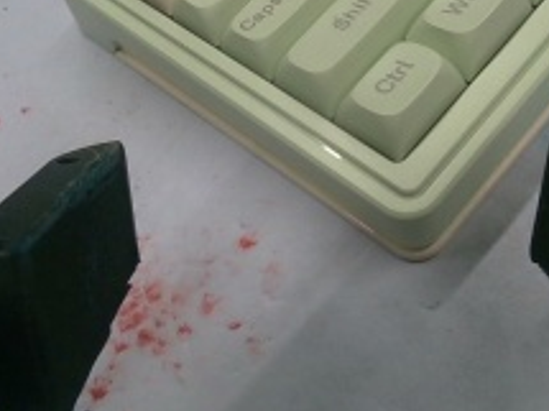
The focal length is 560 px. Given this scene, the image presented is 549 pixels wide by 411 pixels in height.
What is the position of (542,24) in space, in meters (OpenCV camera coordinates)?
(0.056, -0.038, 0.113)

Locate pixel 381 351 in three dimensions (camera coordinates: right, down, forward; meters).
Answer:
(0.023, 0.031, 0.116)

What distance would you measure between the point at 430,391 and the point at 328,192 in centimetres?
4.9

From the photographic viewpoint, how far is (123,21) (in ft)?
0.497

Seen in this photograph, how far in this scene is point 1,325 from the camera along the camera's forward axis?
73 mm

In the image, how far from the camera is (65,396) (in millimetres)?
79

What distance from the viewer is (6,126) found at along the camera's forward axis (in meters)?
0.190

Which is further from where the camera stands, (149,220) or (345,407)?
(149,220)

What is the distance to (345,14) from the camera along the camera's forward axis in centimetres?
12.1

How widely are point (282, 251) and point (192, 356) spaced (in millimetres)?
32

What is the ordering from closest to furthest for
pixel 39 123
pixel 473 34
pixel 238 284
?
1. pixel 473 34
2. pixel 238 284
3. pixel 39 123

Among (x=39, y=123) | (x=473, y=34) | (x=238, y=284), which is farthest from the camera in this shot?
(x=39, y=123)

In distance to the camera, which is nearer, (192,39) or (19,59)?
(192,39)

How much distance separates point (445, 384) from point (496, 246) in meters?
0.032

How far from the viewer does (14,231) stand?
0.075 m

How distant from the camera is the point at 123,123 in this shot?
17.2cm

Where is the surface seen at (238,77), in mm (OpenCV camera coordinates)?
(-8, -30, 130)

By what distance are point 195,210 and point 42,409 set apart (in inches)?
3.05

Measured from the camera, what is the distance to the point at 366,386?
0.375 feet

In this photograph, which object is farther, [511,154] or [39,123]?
[39,123]

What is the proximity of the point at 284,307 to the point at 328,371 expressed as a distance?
0.059ft

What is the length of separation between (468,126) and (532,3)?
34mm

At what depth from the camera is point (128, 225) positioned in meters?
0.102
